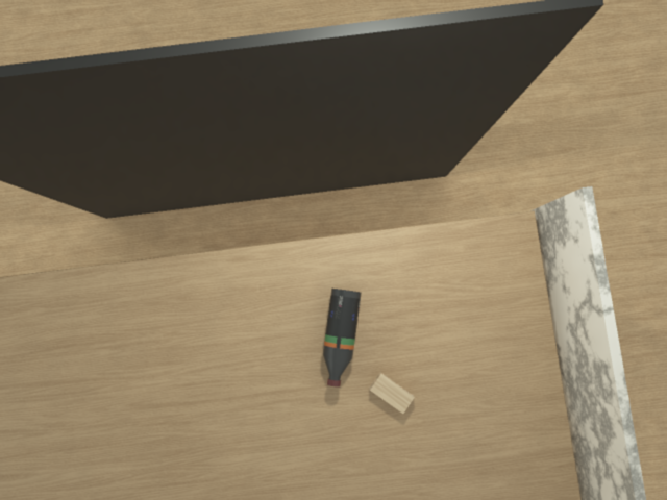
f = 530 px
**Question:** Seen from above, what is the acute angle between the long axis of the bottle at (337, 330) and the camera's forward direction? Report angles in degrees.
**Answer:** 8

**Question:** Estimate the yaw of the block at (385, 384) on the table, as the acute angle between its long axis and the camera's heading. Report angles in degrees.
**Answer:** 55

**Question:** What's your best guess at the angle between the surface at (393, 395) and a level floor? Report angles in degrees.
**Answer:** 0

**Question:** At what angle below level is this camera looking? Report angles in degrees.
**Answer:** 85

